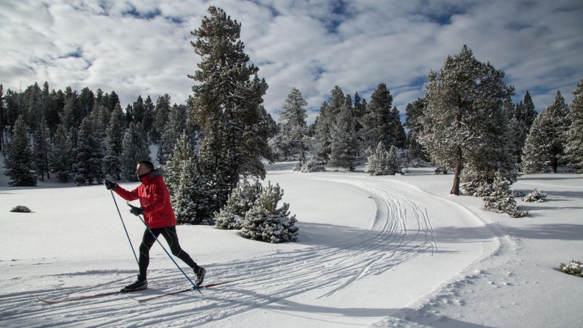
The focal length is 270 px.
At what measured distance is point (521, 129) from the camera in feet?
190

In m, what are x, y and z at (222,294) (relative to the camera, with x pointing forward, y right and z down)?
(4.92, -1.25, 2.38)

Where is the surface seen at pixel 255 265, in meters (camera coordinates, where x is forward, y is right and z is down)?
(6.73, -0.90, 2.52)

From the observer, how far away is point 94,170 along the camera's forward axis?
49344mm

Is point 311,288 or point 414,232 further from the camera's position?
point 414,232

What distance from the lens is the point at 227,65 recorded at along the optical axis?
15914mm

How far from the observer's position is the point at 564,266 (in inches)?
284

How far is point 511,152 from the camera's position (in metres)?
23.3

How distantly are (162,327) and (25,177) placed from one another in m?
58.7

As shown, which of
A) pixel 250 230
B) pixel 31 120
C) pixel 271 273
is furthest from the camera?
pixel 31 120

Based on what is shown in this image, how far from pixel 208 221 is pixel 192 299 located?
29.9 ft

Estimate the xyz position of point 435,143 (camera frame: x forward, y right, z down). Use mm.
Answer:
(21750, 11596, -1643)

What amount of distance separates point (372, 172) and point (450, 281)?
1269 inches

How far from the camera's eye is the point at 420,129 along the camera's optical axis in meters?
54.2

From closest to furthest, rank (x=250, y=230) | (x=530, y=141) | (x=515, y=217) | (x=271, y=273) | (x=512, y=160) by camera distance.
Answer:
1. (x=271, y=273)
2. (x=250, y=230)
3. (x=515, y=217)
4. (x=512, y=160)
5. (x=530, y=141)

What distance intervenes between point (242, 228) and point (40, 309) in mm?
6135

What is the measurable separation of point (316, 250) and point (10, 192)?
35257 mm

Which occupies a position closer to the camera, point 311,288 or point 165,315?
point 165,315

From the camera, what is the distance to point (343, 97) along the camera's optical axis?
192ft

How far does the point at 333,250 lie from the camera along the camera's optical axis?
882 cm

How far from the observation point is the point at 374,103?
50344mm

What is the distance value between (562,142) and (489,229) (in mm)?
42208

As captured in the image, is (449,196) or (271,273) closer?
(271,273)
